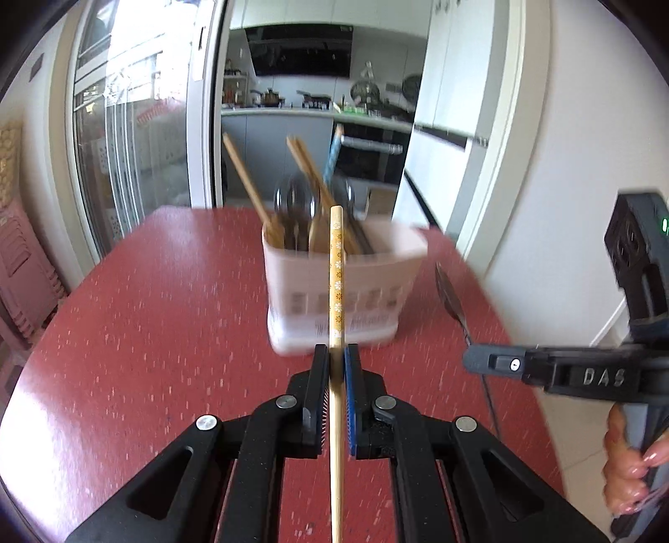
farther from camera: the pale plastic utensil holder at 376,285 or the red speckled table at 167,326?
The red speckled table

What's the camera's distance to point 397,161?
172.6 centimetres

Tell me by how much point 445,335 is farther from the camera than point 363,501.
16.6 centimetres

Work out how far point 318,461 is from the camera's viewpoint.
18.8 centimetres

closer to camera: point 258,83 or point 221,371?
Point 221,371

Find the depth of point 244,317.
31.1 centimetres

